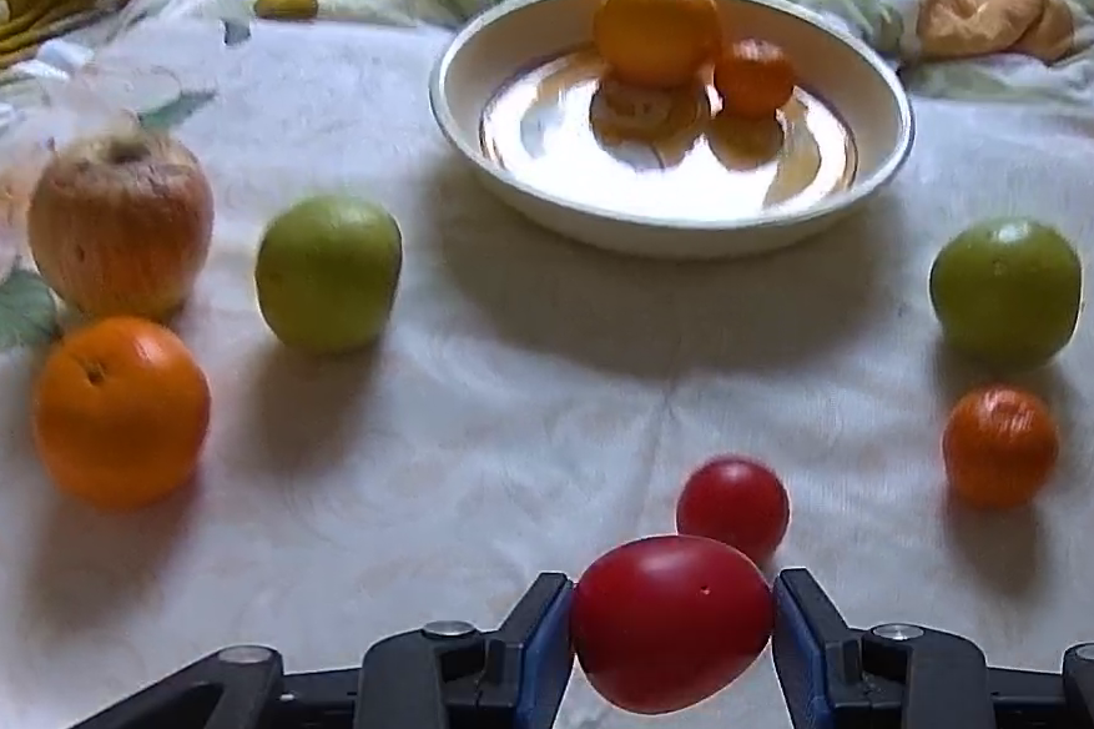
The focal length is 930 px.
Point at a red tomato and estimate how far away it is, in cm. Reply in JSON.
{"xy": [672, 618], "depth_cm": 13.0}
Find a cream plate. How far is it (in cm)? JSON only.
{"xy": [616, 167], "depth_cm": 36.3}
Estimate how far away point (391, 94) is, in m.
0.400
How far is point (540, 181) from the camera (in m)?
0.353
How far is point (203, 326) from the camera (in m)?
0.296
